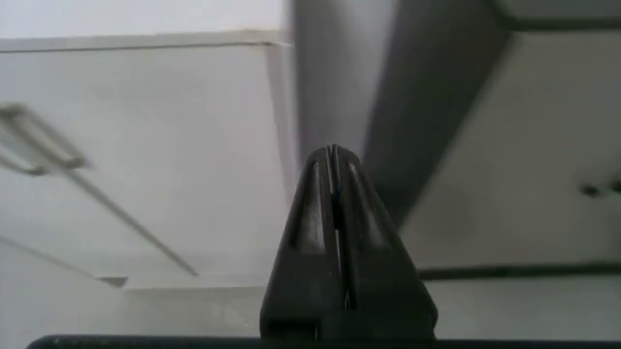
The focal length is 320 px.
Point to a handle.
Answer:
(28, 141)

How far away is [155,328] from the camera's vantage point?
2.961ft

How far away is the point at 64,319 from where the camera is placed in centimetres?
91.5

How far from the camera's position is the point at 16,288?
964 millimetres

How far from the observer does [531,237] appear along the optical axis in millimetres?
688

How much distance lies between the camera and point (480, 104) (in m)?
0.352

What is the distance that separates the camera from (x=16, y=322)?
914 millimetres

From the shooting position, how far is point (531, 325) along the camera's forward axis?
0.925 metres
